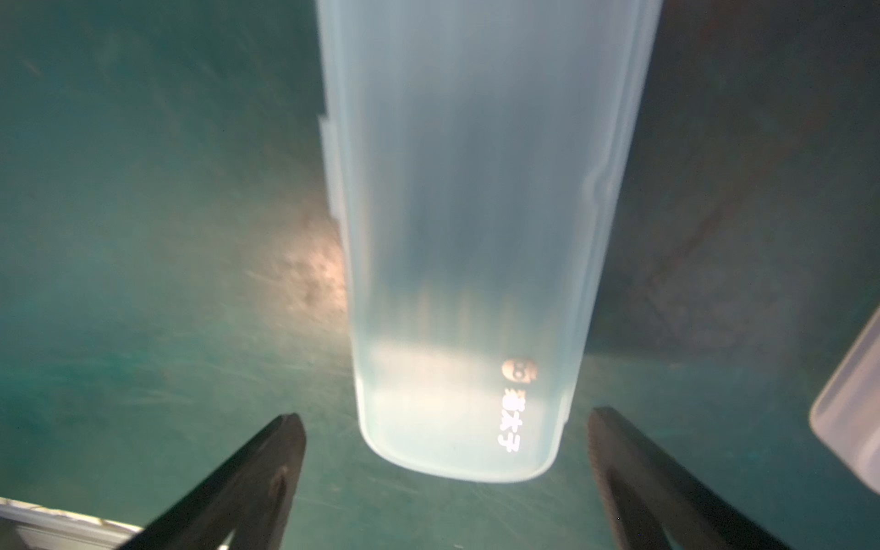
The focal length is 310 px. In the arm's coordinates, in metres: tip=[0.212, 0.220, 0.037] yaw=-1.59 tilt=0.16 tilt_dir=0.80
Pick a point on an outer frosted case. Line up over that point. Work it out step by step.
Outer frosted case: at (478, 123)
Spot straight below the gripper: (447, 392)
Error right in the picture ≈ 0.007 m
Error up in the picture ≈ 0.084 m
Picture right, in the arm's axes = (cos(yaw), sin(yaw)) = (cos(-1.59), sin(-1.59)) = (-0.019, -1.000)
Picture up, in the arm's axes = (-sin(yaw), cos(yaw)) = (1.000, -0.019)
Move = error right × picture right + error up × picture up = 0.007 × (-0.019, -1.000) + 0.084 × (1.000, -0.019) = (0.084, -0.009) m
New position = tip + move = (0.212, 0.220) + (0.084, -0.009) = (0.296, 0.211) m
Length of the move = √(0.084² + (-0.009)²) = 0.084 m
Lined up already (within 0.02 m)? 0.084 ≥ 0.02, so no
